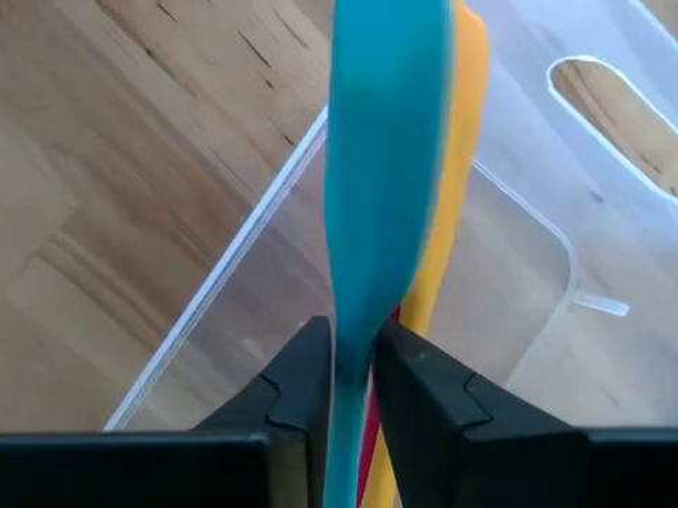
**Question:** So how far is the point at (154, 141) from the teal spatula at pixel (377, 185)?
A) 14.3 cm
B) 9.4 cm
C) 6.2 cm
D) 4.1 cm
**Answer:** B

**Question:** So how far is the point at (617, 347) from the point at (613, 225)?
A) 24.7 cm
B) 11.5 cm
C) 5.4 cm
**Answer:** C

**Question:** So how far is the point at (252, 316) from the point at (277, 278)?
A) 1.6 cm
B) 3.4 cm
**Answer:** A

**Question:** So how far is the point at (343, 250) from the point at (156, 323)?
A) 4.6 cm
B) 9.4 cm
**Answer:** B

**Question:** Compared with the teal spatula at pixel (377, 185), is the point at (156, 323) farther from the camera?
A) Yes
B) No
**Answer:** A

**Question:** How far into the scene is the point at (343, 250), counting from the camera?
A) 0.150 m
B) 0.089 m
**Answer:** B

